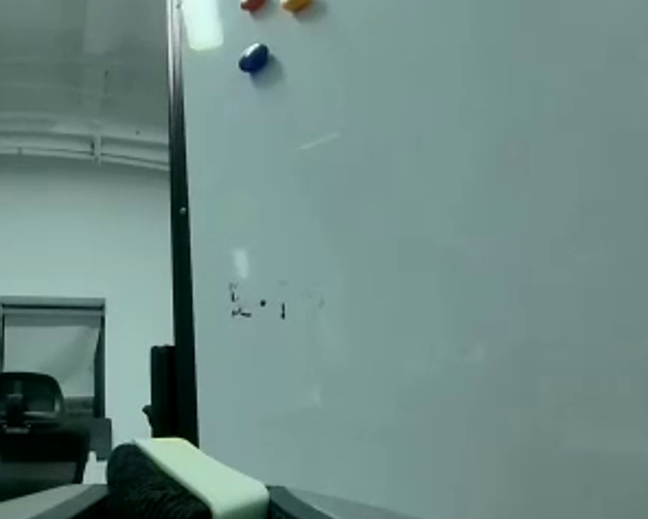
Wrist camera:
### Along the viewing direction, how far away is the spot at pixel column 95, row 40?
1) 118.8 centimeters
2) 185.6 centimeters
2)

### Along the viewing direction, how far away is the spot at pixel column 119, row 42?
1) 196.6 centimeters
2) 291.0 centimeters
1)

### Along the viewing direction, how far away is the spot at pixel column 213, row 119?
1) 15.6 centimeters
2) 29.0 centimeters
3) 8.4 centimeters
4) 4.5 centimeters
2)

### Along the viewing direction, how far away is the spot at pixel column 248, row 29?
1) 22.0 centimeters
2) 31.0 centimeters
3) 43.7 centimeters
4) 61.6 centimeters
2)

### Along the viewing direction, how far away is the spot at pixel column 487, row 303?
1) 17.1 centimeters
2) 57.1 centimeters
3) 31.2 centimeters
1)

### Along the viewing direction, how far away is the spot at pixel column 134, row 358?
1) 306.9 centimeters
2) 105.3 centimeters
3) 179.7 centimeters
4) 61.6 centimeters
3)

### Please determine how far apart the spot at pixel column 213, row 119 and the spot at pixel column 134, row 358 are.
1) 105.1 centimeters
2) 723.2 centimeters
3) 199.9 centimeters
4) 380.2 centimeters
3)

